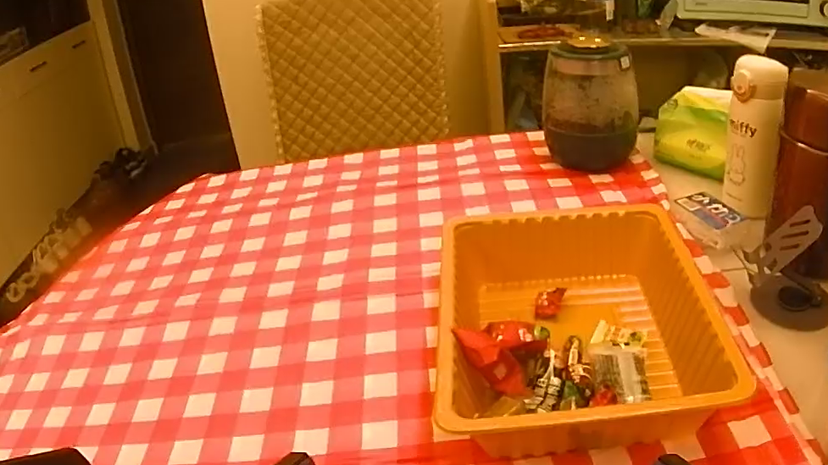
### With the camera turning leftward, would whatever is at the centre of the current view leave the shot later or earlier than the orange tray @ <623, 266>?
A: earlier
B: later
B: later

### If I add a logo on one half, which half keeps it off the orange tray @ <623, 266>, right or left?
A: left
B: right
A: left

